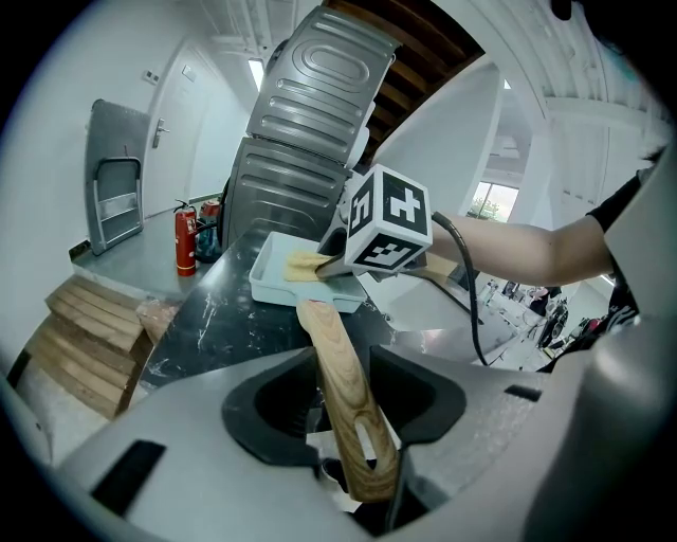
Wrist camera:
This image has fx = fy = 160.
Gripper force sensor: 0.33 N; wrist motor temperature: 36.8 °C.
[request] Need depth of the spot at x=211, y=318 from the camera.
[reply] 141 mm.
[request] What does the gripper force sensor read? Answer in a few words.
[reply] 0.33 N
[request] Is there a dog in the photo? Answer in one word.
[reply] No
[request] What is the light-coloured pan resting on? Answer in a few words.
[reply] A dark marbled surface.
[request] At what distance from the camera does the pan at x=272, y=276 appear?
[reply] 251 mm.
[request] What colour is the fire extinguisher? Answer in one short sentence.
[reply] The fire extinguisher is red.
